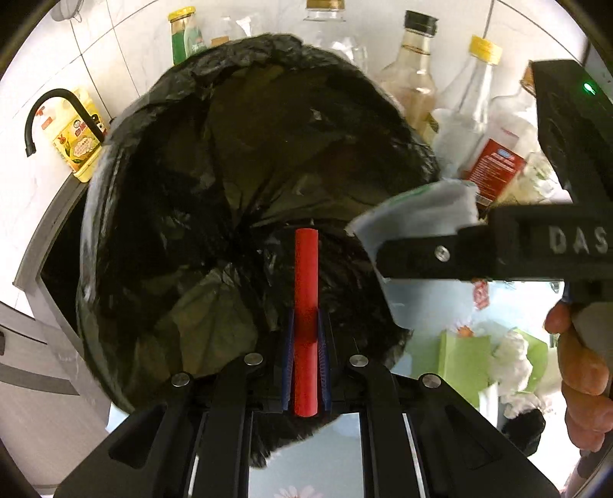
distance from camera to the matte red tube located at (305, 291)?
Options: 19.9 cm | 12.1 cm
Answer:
12.1 cm
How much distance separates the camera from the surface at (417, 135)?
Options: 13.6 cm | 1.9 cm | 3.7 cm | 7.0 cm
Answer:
13.6 cm
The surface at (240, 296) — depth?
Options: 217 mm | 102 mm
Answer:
217 mm
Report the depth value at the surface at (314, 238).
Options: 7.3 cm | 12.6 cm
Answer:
12.6 cm
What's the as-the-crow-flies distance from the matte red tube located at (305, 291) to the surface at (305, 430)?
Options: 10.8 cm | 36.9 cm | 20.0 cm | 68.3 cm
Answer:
10.8 cm
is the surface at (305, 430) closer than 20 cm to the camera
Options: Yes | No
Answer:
Yes
